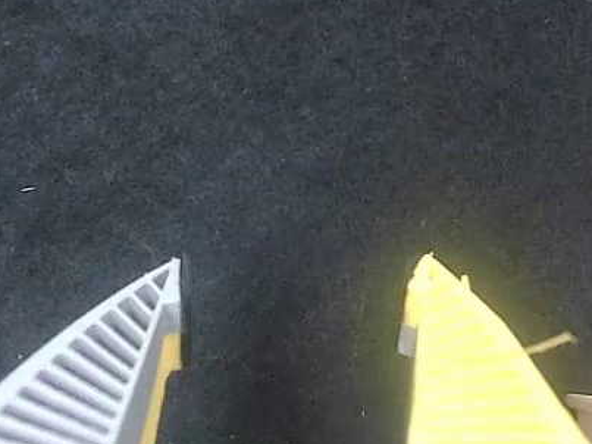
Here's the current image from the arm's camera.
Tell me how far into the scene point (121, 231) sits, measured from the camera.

approx. 17.4 cm

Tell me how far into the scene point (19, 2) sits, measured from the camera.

approx. 17.8 cm

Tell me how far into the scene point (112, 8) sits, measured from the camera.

approx. 18.5 cm

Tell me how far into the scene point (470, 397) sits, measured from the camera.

approx. 9.8 cm

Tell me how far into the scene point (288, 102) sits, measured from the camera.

approx. 19.3 cm

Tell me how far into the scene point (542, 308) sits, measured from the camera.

approx. 20.0 cm

